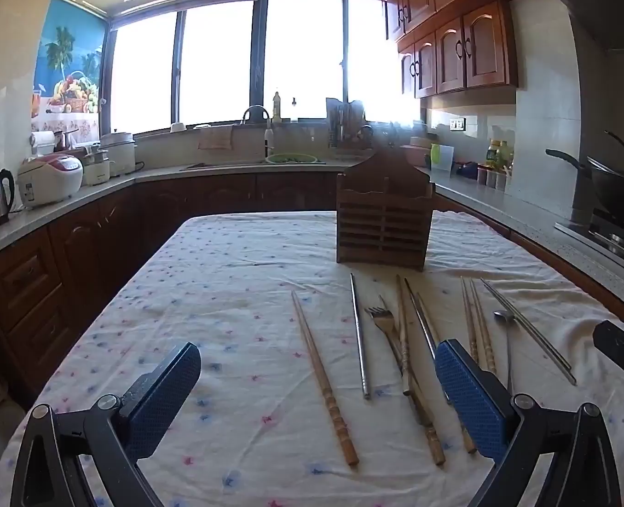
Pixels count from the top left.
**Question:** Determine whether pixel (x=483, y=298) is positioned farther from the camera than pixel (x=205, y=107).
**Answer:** No

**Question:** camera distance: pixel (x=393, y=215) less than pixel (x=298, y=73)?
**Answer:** Yes

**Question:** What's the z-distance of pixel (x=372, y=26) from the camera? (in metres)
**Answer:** 1.69 metres

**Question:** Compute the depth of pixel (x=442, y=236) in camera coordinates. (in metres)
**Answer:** 0.57 metres

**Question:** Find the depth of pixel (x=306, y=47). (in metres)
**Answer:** 1.75 metres

